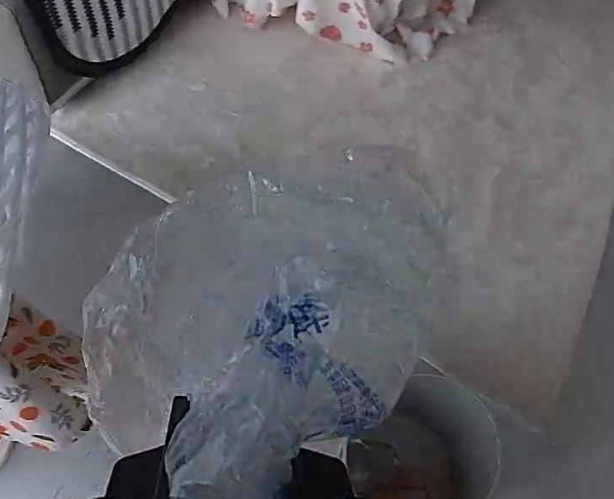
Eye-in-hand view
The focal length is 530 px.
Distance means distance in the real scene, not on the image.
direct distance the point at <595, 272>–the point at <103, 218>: 1.169 meters
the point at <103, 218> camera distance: 1.130 meters
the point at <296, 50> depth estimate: 1.444 meters
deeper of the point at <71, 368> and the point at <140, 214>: the point at <140, 214>
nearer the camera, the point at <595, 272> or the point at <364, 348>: the point at <364, 348>
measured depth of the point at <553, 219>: 1.202 meters
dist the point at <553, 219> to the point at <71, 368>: 1.126 meters
